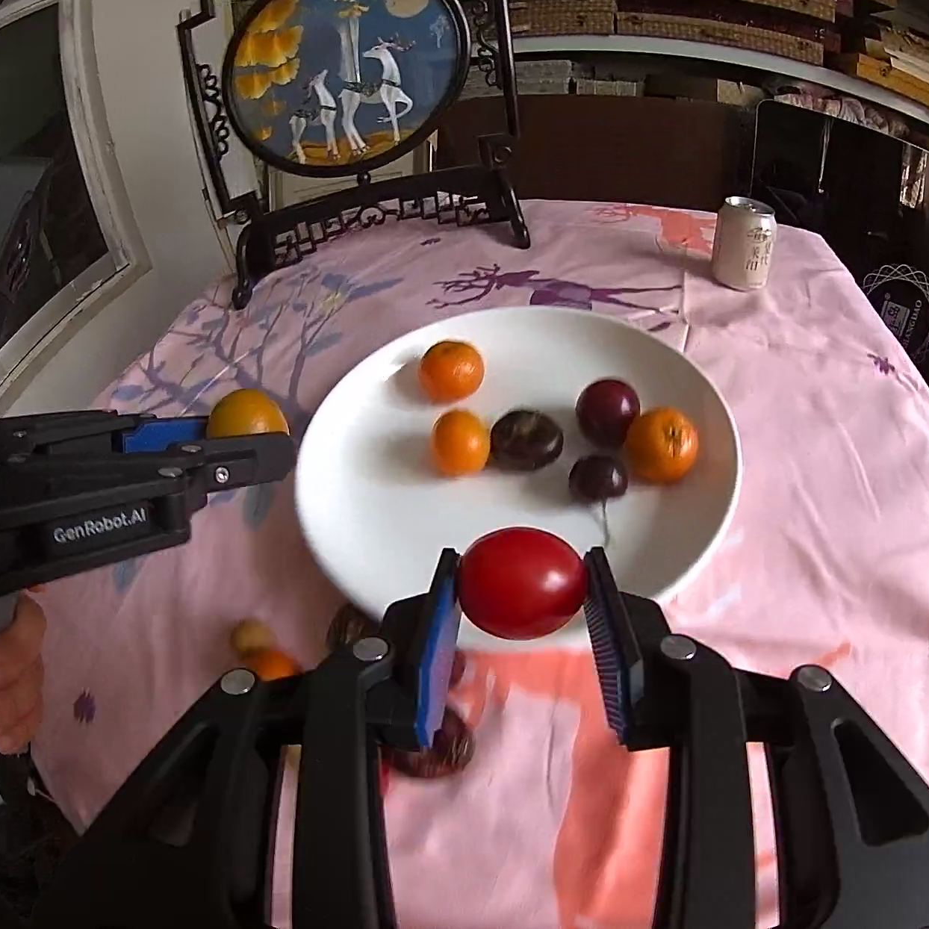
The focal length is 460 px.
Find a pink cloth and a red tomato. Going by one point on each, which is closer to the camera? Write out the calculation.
Pink cloth: at (832, 482), depth: about 24.6 cm
Red tomato: at (522, 582), depth: about 10.4 cm
Comparison: 10.4 < 24.6
Closer: red tomato
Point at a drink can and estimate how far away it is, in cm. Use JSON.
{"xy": [746, 244], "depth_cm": 38.5}
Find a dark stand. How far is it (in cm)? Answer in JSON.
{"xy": [354, 86], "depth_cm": 39.2}
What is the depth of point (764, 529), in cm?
23.1
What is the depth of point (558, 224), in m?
0.561
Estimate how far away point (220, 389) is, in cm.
36.7
